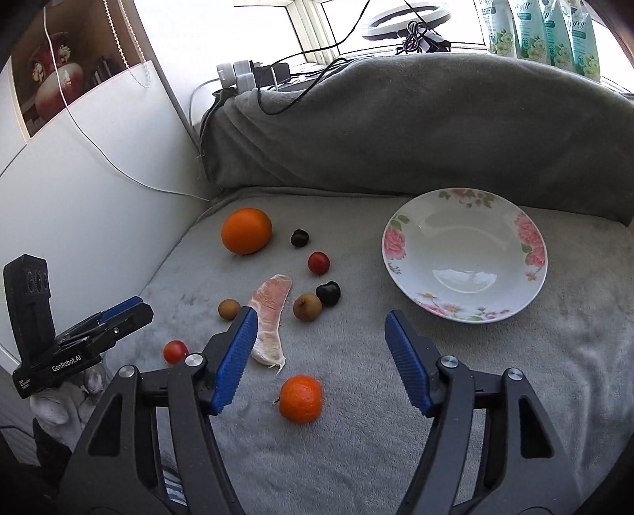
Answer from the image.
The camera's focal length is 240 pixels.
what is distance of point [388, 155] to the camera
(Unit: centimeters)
28.7 centimeters

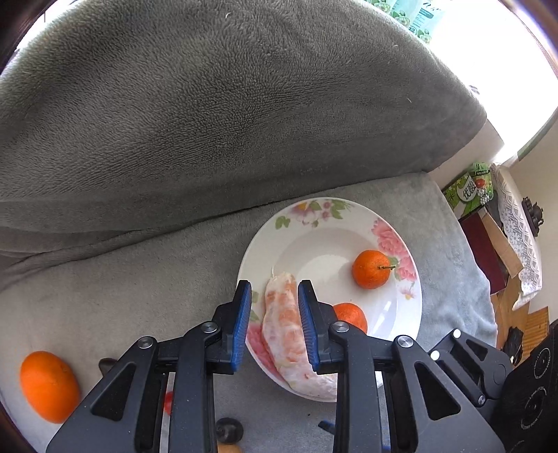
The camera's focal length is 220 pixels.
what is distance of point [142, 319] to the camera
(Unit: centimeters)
14.2 centimeters

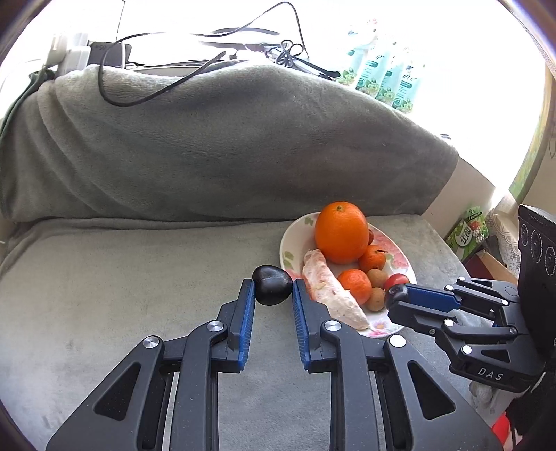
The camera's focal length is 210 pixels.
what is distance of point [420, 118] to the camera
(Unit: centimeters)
40.0 centimeters

